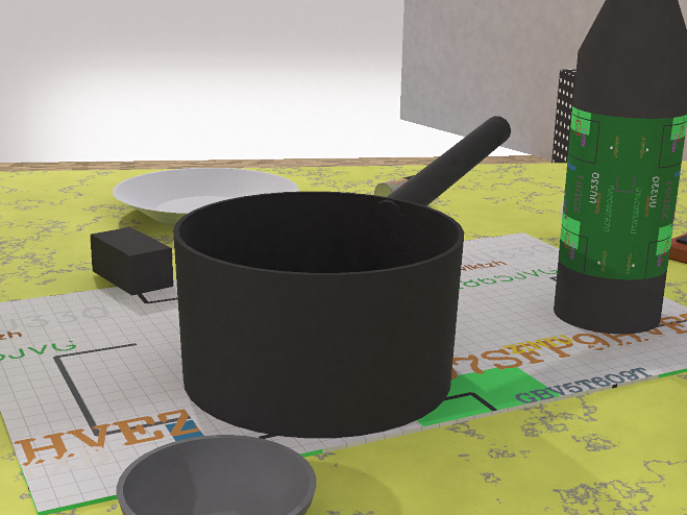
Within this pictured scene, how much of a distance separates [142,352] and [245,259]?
0.296ft

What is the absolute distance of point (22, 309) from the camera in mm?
724

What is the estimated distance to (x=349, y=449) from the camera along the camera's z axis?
54.4 cm

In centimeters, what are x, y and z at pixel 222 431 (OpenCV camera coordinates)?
(-6.6, 9.5, 55.7)

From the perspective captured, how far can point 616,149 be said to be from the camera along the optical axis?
2.177 ft

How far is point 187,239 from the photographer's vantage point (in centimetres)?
61.5

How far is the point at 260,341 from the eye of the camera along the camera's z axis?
53.7 centimetres

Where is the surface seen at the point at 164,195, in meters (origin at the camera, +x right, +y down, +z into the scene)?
(-0.177, -0.061, 1.009)

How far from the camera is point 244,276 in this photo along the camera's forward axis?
0.528 meters

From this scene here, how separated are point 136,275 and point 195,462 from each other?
27.9 centimetres

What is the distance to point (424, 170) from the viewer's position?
2.311 feet

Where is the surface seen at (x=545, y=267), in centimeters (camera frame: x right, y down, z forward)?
(16.7, 0.8, 83.6)

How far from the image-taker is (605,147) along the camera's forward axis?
2.189ft

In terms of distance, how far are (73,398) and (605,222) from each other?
360 millimetres

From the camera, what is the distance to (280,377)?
540mm

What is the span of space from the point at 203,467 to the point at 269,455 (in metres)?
0.033
